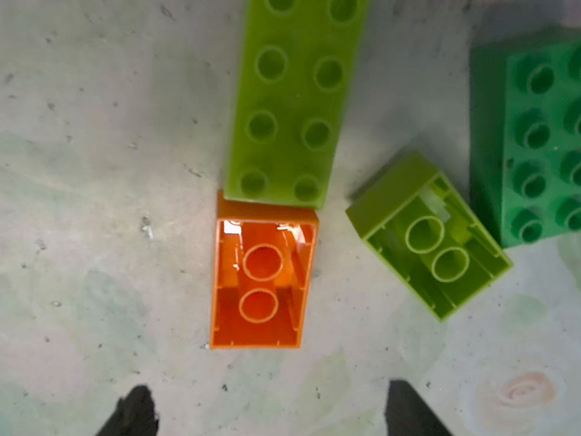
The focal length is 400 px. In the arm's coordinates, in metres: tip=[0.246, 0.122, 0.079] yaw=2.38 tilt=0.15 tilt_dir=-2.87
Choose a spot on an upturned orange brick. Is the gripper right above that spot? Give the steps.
Upturned orange brick: at (261, 274)
Spot straight below the gripper: (254, 289)
Gap right in the image ≈ 0.002 m
Gap up in the image ≈ 0.006 m
Image right, in the arm's axes = (cos(yaw), sin(yaw)) = (cos(2.38), sin(2.38)) = (-0.724, 0.690)
Image up, in the arm's axes = (-sin(yaw), cos(yaw)) = (-0.690, -0.724)
Move = gap right × image right + gap up × image up = 0.002 × (-0.724, 0.690) + 0.006 × (-0.690, -0.724) = (-0.006, -0.003) m
Goal = tip + move = (0.246, 0.122) + (-0.006, -0.003) = (0.240, 0.119) m
Length of the move = √((-0.006)² + (-0.003)²) = 0.007 m
Lined up (within 0.02 m)? 0.007 < 0.02, so yes
